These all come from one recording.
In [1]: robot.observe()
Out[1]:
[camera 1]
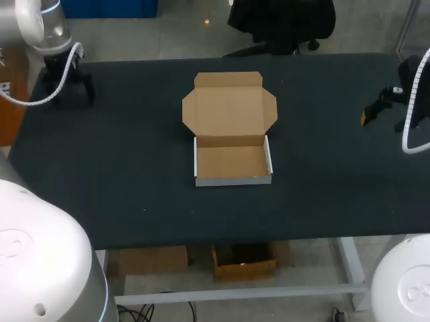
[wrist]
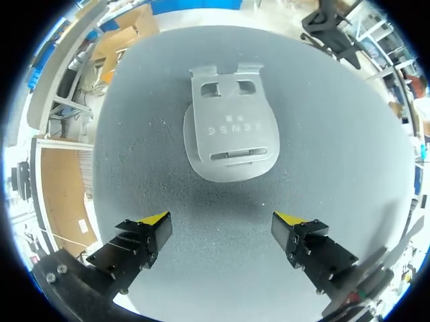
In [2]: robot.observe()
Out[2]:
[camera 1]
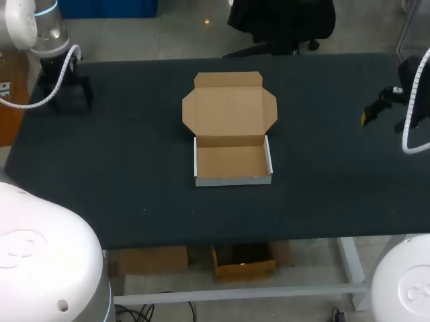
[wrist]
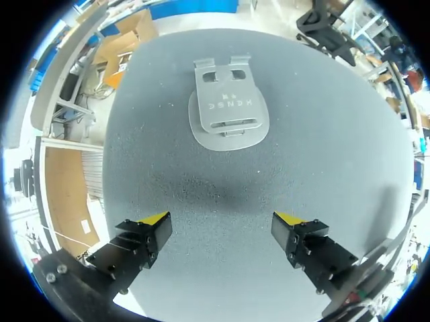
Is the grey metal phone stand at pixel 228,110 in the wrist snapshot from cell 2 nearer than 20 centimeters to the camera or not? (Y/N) Y
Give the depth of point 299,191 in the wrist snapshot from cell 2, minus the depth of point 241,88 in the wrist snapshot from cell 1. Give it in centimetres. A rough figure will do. 4 centimeters
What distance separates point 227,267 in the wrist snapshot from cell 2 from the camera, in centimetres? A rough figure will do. 14 centimeters
